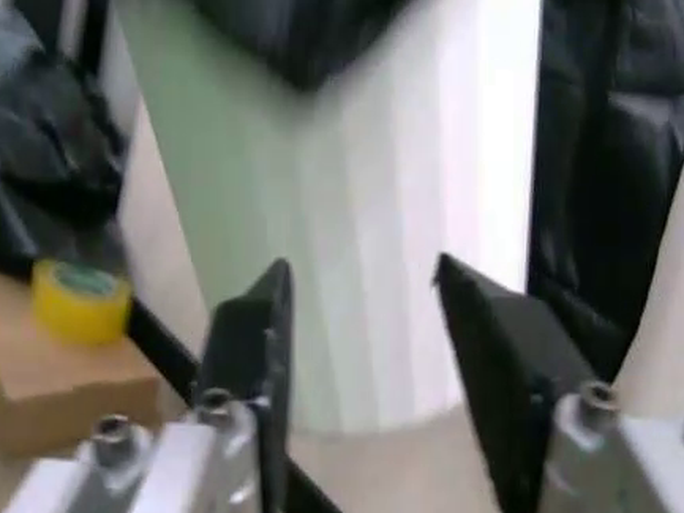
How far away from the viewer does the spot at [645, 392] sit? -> 42.7 cm
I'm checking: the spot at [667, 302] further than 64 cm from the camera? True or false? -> false
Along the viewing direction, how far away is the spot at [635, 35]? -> 40.6 cm
